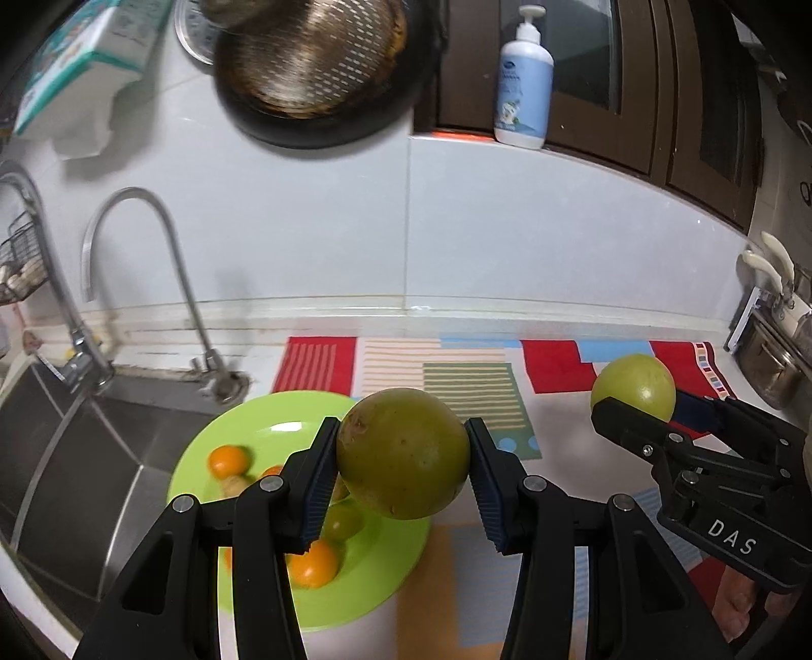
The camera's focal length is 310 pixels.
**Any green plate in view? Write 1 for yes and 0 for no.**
1

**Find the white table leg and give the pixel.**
This image doesn't seem to have a white table leg in it.

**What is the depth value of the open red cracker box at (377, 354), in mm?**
I can't spot any open red cracker box.

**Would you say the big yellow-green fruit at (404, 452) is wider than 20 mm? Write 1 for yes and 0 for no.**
1

